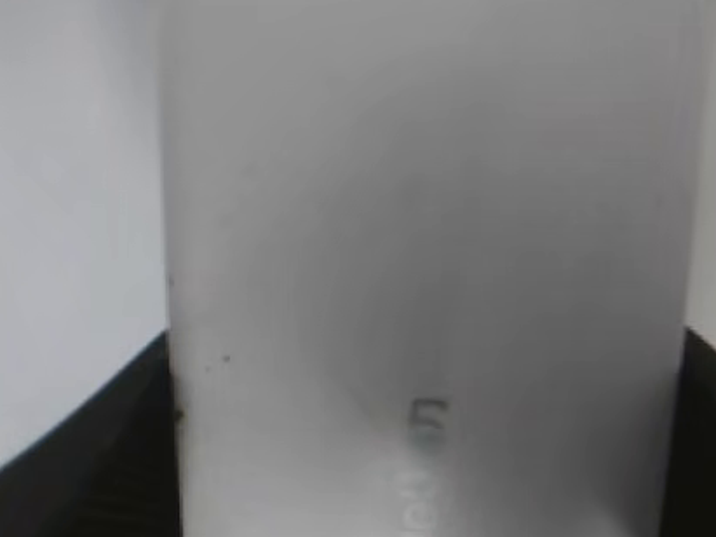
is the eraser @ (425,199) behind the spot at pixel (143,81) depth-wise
no

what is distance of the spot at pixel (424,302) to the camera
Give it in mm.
The spot at pixel (424,302) sits about 96mm away.

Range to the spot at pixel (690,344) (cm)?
About 10.6cm.

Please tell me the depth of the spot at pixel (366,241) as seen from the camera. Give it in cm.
Approximately 9.4cm.

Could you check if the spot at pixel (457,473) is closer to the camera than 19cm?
yes

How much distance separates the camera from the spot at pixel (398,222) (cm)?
It's roughly 9.4cm from the lens.

